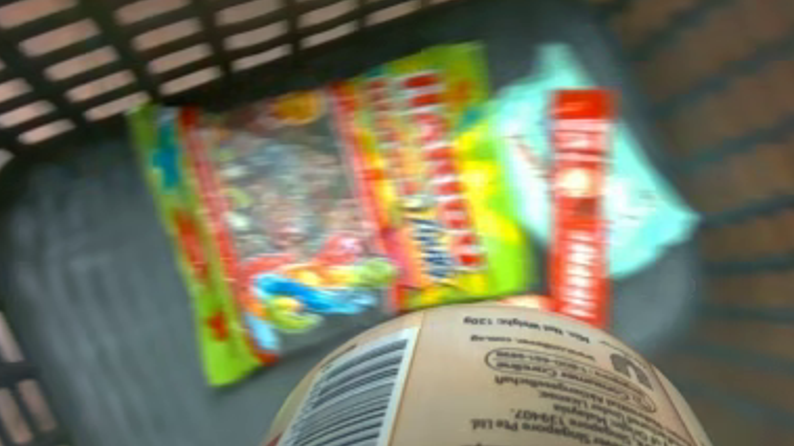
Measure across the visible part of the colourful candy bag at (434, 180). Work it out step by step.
True size ≈ 7.3 cm
Opposite edges: (370, 196), (500, 164)
Size in pixels = √((500 - 370)² + (196 - 164)²) = 134 px
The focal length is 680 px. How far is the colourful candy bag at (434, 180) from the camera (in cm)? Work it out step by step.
Depth = focal length · true size / size in pixels = 680 · 7.3 / 134 = 37.0 cm
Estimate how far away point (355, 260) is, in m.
0.340
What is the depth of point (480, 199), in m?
0.366
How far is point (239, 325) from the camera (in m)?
0.331
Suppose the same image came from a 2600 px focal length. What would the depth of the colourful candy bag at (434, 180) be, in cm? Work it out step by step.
Depth = focal length · true size / size in pixels = 2600 · 7.3 / 134 = 141.6 cm
